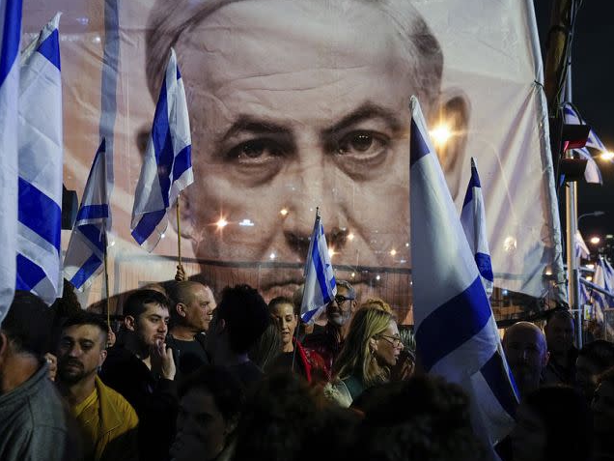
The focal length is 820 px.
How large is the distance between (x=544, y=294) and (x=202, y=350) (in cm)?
568

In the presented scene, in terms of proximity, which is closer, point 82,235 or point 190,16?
point 82,235

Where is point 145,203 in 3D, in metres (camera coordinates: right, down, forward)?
(-1.39, -0.23, 7.05)

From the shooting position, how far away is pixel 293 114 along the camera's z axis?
1049 centimetres

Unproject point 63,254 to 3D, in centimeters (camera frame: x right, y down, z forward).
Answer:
(-278, 28, 934)

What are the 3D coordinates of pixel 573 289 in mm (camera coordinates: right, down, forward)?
(3996, 881, 12350)

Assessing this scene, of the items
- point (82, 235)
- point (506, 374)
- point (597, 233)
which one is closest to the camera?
point (506, 374)

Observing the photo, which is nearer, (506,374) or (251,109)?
(506,374)

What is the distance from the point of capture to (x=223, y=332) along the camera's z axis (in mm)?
4609

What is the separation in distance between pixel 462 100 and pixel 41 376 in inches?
332

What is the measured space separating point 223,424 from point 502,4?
8860 millimetres

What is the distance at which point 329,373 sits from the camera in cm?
596

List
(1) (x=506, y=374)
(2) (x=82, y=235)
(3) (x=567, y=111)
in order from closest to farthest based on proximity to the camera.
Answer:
(1) (x=506, y=374), (2) (x=82, y=235), (3) (x=567, y=111)

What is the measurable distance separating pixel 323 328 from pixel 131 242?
3278 mm

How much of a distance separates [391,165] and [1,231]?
791cm

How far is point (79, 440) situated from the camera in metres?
3.03

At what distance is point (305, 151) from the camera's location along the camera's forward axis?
1044cm

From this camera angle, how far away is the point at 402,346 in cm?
548

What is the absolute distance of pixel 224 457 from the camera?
305 cm

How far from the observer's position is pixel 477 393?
3792 millimetres

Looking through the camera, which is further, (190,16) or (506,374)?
(190,16)

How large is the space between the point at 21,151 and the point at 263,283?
241 inches

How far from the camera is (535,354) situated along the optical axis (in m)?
5.39
